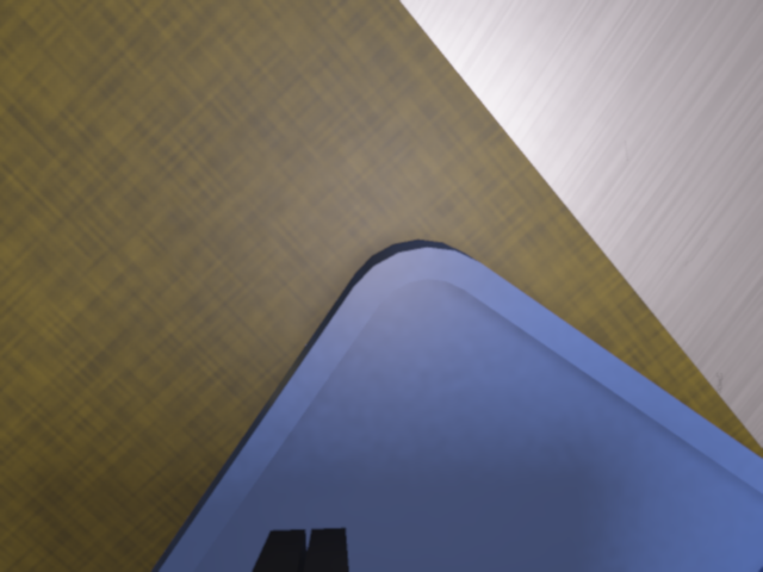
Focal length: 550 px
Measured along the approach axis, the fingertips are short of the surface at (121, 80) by 15 mm.
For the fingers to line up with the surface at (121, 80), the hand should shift 31 mm to the left.
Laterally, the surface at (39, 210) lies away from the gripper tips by 47 mm to the left.
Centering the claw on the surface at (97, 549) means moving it 43 mm to the left and 10 mm down.
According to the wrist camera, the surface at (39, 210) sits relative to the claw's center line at 57 mm up.
